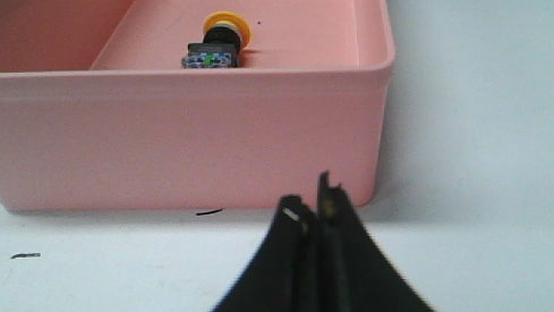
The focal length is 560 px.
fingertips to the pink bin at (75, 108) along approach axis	6.1 in.
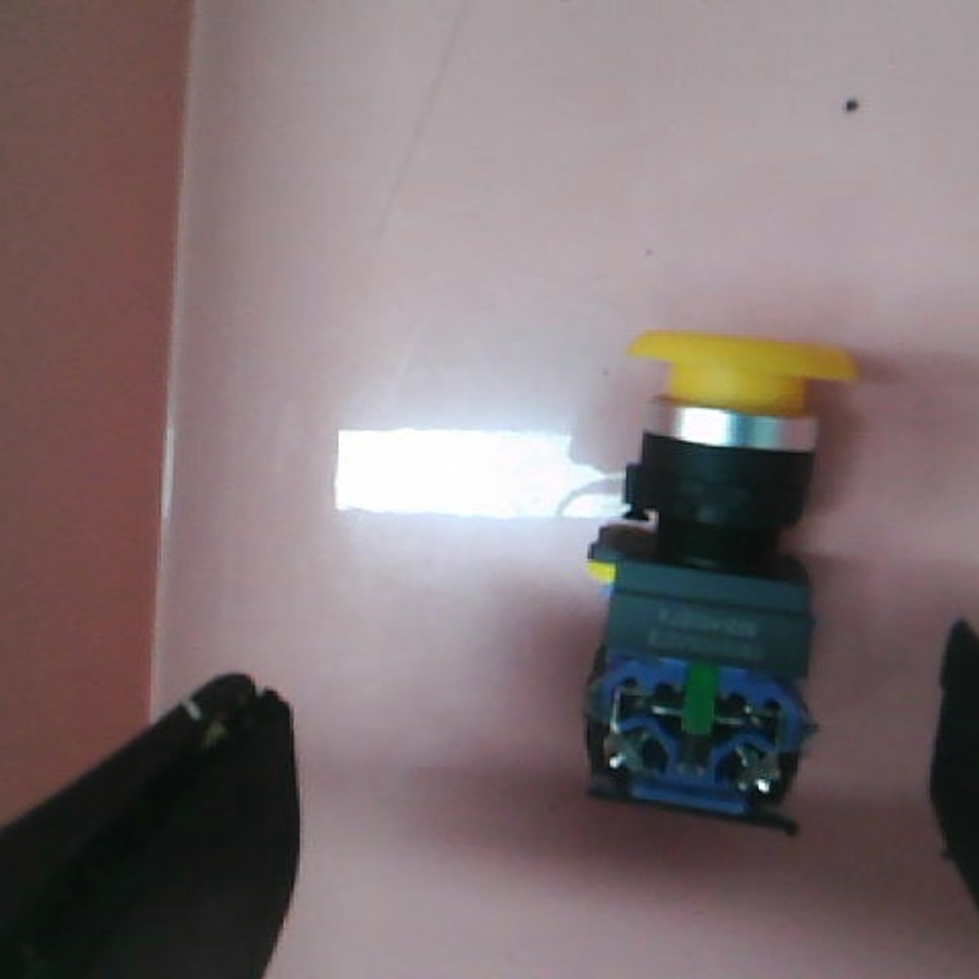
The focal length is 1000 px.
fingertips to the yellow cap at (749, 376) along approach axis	2.4 in.
